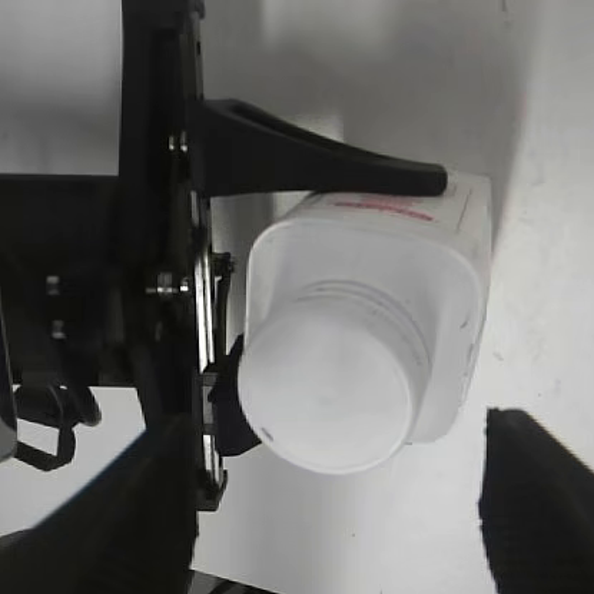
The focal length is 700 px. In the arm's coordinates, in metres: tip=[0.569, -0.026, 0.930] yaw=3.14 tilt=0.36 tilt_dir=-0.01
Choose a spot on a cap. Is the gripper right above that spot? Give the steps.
Cap: at (327, 391)
Where the gripper would land: (389, 380)
Gap right in the image ≈ -0.014 m
Gap up in the image ≈ -0.004 m
Image right, in the arm's axes = (cos(yaw), sin(yaw)) = (cos(3.14), sin(3.14)) = (-1.000, 0.002)
Image up, in the arm's axes = (-sin(yaw), cos(yaw)) = (-0.002, -1.000)
Move = gap right × image right + gap up × image up = -0.014 × (-1.000, 0.002) + (-0.004) × (-0.002, -1.000) = (0.014, 0.004) m
New position = tip + move = (0.569, -0.026) + (0.014, 0.004) = (0.583, -0.022) m
Distance to move = √(0.014² + 0.004²) = 0.015 m
Lined up (within 0.02 m)? 0.015 < 0.02, so yes
